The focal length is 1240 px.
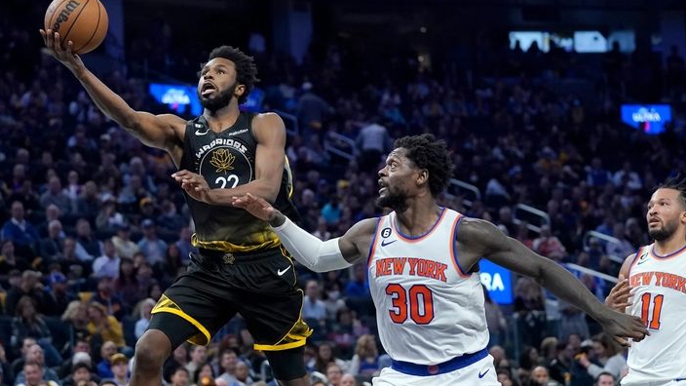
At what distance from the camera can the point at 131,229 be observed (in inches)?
650

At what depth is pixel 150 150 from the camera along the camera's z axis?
783 inches

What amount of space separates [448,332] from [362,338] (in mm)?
7485

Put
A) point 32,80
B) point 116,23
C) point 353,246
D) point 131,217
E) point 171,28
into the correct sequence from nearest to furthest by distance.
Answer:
point 353,246, point 131,217, point 32,80, point 116,23, point 171,28

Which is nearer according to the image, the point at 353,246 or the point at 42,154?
the point at 353,246

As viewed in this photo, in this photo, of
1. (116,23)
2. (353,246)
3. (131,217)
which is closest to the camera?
(353,246)

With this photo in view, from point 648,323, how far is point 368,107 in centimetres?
1807

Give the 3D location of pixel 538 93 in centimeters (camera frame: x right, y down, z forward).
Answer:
(458, -234, 2892)

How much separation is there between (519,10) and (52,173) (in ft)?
66.4

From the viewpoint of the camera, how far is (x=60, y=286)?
1396 centimetres

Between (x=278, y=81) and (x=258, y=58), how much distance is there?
87 centimetres

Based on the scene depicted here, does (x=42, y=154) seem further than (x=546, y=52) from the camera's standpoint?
No

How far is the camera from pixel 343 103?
25.0 m

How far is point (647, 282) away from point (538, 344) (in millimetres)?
7209

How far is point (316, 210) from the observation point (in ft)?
61.4

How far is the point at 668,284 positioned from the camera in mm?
8268

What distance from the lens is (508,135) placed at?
25.7 meters

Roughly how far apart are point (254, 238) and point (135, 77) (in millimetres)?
17224

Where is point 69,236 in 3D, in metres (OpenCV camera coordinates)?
(-3.48, 0.55, 15.77)

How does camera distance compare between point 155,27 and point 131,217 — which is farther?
point 155,27

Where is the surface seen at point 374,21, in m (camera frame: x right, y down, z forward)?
(0.87, -4.68, 33.78)

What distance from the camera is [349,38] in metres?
32.8

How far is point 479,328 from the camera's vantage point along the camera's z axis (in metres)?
6.83
